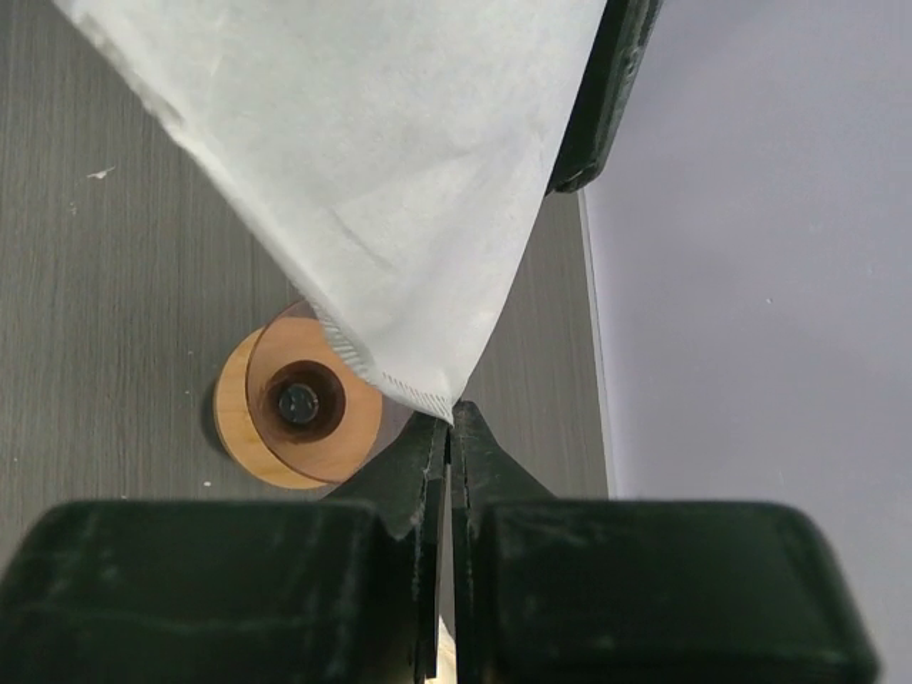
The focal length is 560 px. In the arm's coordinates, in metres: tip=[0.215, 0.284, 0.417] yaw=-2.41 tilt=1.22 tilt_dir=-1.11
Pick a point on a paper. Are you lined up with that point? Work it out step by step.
Paper: at (381, 136)
Going straight down, the gripper lands at: (171, 461)
Error right in the picture ≈ -0.043 m, ignoring height (the point only appears right of the landing spot because of the viewpoint)
Error up in the picture ≈ 0.045 m
Picture right, in the arm's axes = (cos(yaw), sin(yaw)) = (cos(-2.41), sin(-2.41)) = (-0.744, -0.668)
Picture up, in the arm's axes = (-sin(yaw), cos(yaw)) = (0.668, -0.744)
Move = error right × picture right + error up × picture up = -0.043 × (-0.744, -0.668) + 0.045 × (0.668, -0.744) = (0.062, -0.005) m
New position = tip + move = (0.215, 0.284) + (0.062, -0.005) = (0.277, 0.279) m
Distance to move = √(0.062² + (-0.005)²) = 0.062 m
Lined up (within 0.02 m)? 0.062 ≥ 0.02, so no
